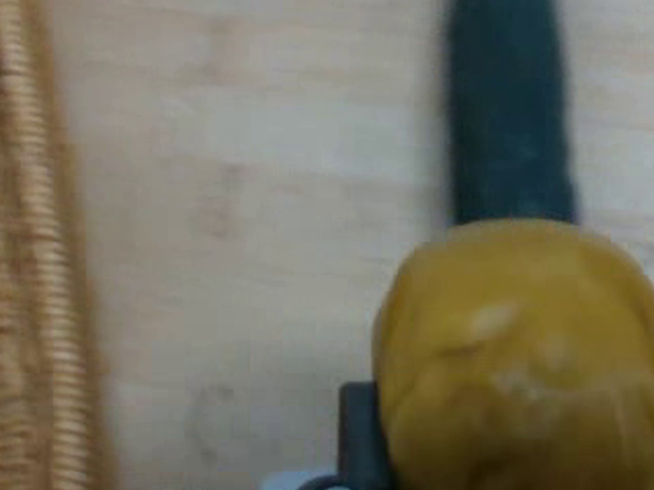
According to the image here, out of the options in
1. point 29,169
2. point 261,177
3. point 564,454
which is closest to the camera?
point 564,454

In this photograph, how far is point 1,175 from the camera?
391 millimetres

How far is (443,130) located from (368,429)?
21.0 cm

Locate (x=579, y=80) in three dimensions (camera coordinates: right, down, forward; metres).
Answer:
(0.073, -0.047, 0.364)

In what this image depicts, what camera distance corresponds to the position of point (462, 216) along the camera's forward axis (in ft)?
1.15

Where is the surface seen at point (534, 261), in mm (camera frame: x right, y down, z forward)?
(29, 2, 172)

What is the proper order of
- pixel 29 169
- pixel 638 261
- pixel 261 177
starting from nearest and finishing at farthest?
pixel 29 169 < pixel 638 261 < pixel 261 177

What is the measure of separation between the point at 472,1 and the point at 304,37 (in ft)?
0.18

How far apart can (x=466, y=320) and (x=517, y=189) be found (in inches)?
7.15

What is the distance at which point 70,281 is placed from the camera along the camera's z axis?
0.30 m

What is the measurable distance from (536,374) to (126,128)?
258 mm

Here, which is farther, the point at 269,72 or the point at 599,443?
the point at 269,72

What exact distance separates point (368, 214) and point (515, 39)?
6.5 cm

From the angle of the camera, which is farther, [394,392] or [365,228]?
[365,228]

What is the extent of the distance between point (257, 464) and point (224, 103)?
114 millimetres

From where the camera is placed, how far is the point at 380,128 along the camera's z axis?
37.5 centimetres

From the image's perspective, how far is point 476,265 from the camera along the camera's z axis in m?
0.17

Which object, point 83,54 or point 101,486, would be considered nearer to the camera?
point 101,486

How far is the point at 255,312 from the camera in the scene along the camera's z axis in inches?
14.41

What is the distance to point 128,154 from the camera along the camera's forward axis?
0.39 meters

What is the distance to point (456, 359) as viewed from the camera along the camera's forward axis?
162 millimetres

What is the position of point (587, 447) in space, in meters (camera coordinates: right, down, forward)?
(0.033, 0.026, 0.155)

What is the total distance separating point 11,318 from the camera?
1.237 ft
